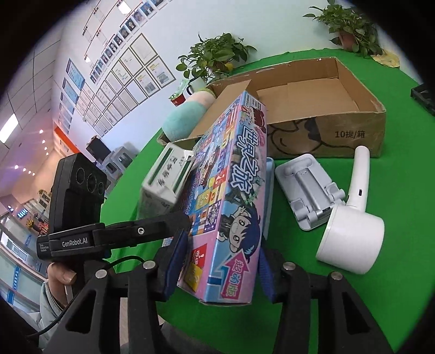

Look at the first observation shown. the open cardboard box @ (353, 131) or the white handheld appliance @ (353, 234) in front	The white handheld appliance
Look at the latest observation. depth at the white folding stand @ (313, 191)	17.4 centimeters
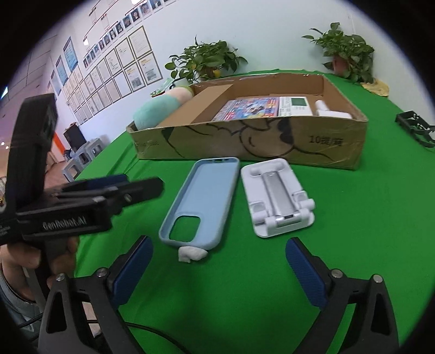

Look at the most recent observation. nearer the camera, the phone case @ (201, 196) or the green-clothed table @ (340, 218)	The green-clothed table
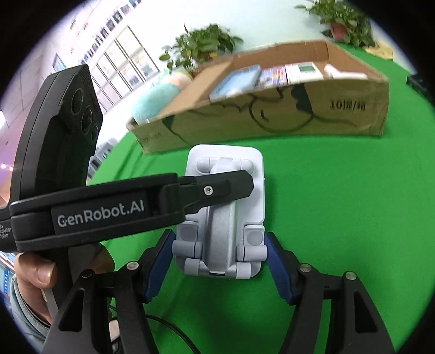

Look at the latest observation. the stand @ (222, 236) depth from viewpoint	10.3 centimeters
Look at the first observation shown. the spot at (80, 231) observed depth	9.1 centimeters
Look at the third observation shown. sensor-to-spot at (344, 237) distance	10.3 centimeters
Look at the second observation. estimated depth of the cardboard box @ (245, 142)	21.9 centimeters
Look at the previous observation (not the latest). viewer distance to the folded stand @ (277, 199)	15.7 centimeters
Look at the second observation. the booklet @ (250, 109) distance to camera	29.2 centimeters
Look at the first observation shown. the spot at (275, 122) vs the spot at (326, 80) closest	The spot at (275, 122)
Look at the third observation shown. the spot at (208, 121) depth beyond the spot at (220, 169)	8.7 centimeters
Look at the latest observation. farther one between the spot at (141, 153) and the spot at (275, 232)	The spot at (141, 153)
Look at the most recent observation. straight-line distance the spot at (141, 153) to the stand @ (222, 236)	31.8 centimeters
